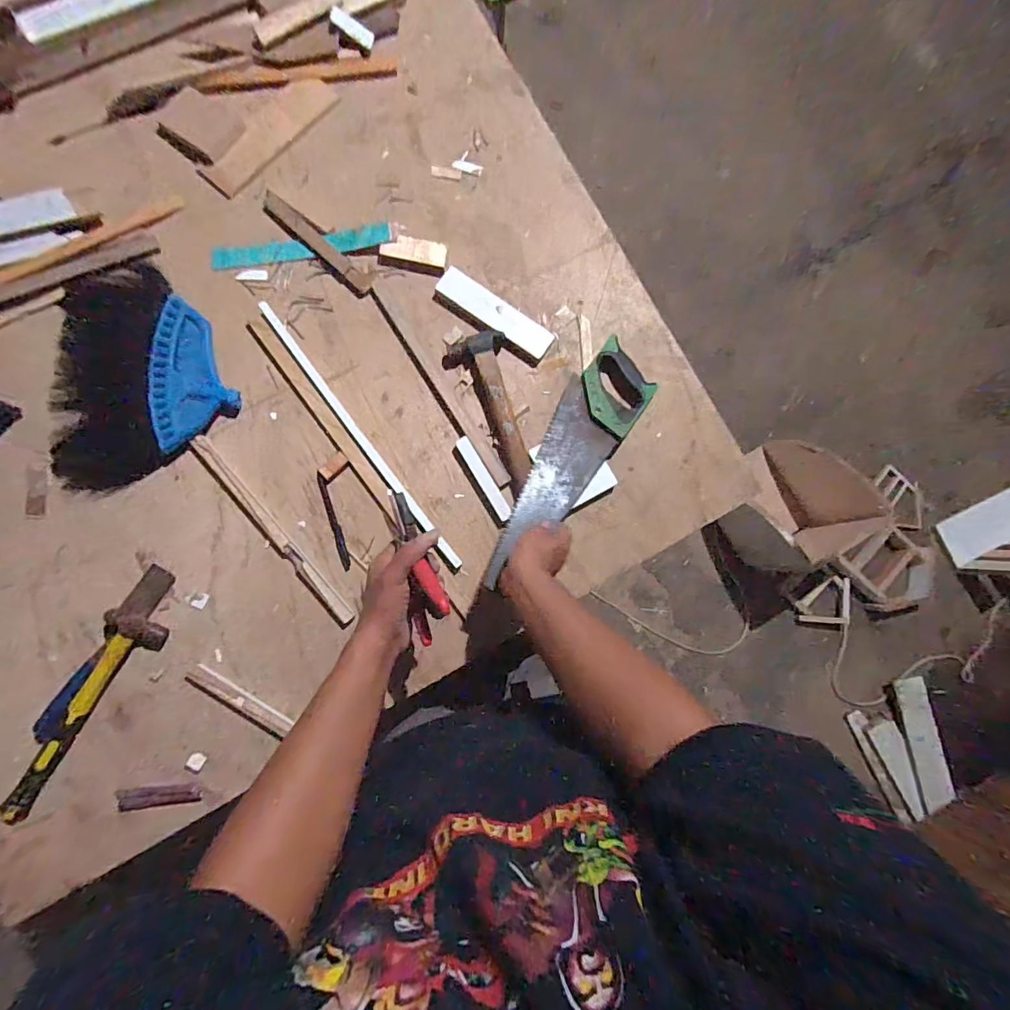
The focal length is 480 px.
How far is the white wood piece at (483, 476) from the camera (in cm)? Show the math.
Edge pixels: (457, 440), (506, 520)
Physical span ≈ 14.7 cm
Apparent span = √((506 − 457)² + (520 − 440)²) = 94 px
Distance = focal length × physical span ÷ apparent span = 480 × 14.7 ÷ 94 = 75.1 cm
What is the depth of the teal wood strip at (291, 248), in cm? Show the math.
Edge pixels: (211, 262), (392, 234)
Physical span ≈ 29.4 cm
Apparent span = √((392 − 211)² + (262 − 234)²) = 183 px
Distance = focal length × physical span ÷ apparent span = 480 × 29.4 ÷ 183 = 77.1 cm
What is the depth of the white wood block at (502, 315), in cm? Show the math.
Edge pixels: (439, 279), (548, 352)
Physical span ≈ 21.2 cm
Apparent span = √((548 − 439)² + (352 − 279)²) = 131 px
Distance = focal length × physical span ÷ apparent span = 480 × 21.2 ÷ 131 = 77.7 cm
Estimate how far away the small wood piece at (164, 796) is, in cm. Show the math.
Edge pixels: (116, 802), (202, 790)
Physical span ≈ 11.9 cm
Apparent span = √((202 − 116)² + (802 − 790)²) = 87 px
Distance = focal length × physical span ÷ apparent span = 480 × 11.9 ÷ 87 = 65.7 cm
